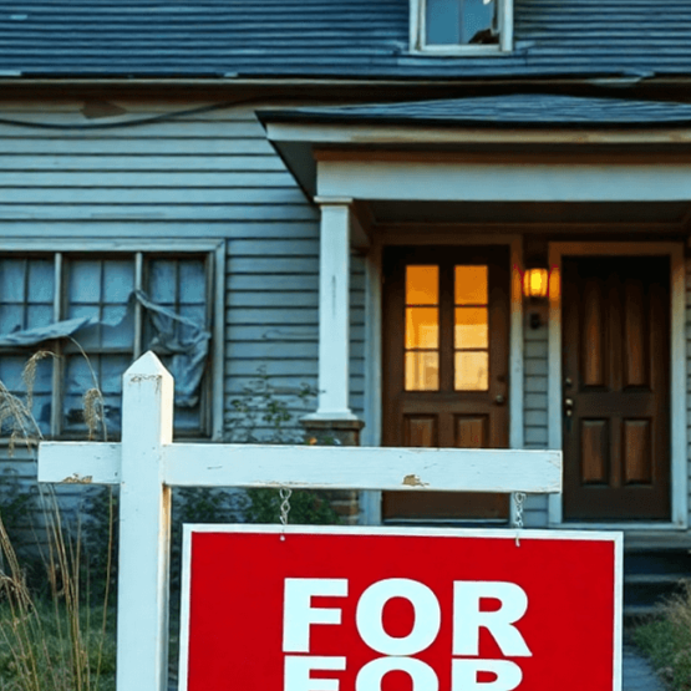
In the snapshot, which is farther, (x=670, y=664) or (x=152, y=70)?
(x=152, y=70)

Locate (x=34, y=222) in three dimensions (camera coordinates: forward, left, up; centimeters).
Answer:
(957, 242, 96)

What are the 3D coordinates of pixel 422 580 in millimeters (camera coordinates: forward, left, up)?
(1713, -112, -342)

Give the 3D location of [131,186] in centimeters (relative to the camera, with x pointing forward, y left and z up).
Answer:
(953, 167, 124)

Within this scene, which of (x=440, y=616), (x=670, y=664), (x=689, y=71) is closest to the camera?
(x=440, y=616)

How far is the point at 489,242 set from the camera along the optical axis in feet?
31.4

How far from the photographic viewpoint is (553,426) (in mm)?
9430

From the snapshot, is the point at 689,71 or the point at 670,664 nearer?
the point at 670,664

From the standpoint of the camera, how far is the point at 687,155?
7.86 metres

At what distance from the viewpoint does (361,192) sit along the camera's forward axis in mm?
8024

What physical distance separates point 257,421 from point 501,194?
8.45 feet

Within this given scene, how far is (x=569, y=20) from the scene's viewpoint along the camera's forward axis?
9902 millimetres

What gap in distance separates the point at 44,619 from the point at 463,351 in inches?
167

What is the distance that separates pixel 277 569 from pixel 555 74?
8045 mm

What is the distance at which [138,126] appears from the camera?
9559mm

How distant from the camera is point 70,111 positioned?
379 inches

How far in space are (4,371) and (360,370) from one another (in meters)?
2.79

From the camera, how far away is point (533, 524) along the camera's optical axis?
8906 millimetres

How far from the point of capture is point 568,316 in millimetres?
9600

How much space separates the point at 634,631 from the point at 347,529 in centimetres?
553

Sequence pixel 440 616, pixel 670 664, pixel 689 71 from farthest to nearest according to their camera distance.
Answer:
1. pixel 689 71
2. pixel 670 664
3. pixel 440 616

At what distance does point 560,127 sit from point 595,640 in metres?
6.37
